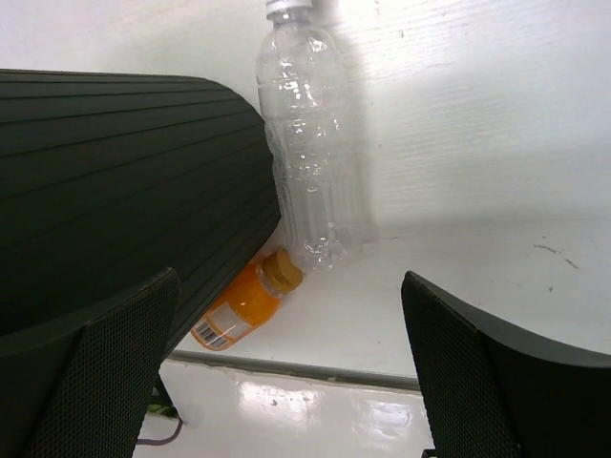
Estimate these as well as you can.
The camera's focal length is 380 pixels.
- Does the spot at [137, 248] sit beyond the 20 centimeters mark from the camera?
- No.
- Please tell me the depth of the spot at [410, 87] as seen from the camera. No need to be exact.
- The spot at [410, 87] sits about 26 centimeters away.
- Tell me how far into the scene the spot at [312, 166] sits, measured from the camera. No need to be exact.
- The camera is 28 centimeters from the spot at [312, 166].
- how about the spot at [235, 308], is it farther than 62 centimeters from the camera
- No.
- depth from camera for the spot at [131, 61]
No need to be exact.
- About 35 centimeters from the camera.
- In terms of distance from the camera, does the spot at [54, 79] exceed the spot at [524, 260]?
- No.
